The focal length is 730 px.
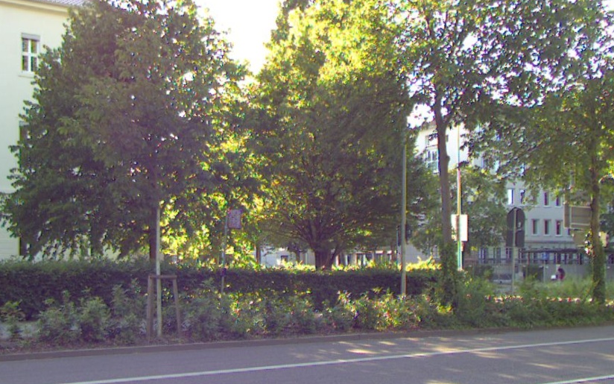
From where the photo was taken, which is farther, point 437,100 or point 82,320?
point 437,100

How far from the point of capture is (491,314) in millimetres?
19877

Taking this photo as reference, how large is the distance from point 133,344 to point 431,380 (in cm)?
611

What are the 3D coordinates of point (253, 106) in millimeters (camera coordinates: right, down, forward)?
(-1777, -2653, 24014)

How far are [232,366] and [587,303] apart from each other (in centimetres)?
1524

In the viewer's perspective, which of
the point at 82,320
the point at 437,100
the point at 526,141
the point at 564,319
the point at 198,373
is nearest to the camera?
the point at 198,373

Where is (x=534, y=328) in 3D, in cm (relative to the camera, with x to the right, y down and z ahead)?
(527, 312, 1803)

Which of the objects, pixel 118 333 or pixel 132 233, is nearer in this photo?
pixel 118 333

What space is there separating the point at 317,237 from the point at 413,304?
27.2 feet

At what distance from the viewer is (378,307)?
19.3 m

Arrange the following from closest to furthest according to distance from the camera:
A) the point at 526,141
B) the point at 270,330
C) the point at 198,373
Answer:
the point at 198,373 → the point at 270,330 → the point at 526,141

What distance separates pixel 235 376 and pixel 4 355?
4.50 meters

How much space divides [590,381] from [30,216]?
1807 cm

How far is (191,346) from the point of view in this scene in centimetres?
1309

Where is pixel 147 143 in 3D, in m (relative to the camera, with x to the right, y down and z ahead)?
(-3.27, -0.95, 14.73)

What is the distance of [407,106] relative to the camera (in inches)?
857

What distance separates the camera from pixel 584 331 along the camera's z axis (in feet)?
55.7

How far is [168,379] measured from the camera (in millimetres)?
9098

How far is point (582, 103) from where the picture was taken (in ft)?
72.1

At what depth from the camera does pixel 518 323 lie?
20.1m

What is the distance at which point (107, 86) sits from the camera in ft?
44.7

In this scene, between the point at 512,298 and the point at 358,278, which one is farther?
the point at 358,278

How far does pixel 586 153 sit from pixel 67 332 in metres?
17.2
